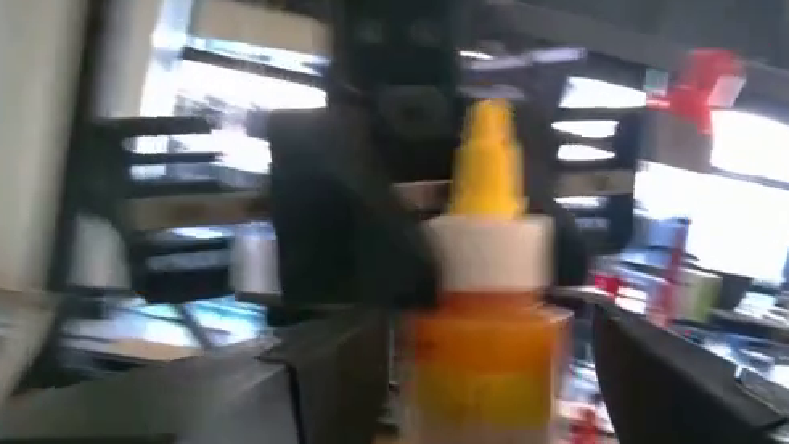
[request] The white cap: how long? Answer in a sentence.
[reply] Taking its longest dimension, the white cap measures about 2.3 cm.
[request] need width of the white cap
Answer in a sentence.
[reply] The width across the white cap works out to 1.4 cm.
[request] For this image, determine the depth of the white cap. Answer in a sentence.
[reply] The white cap sits 10.2 cm from the camera.
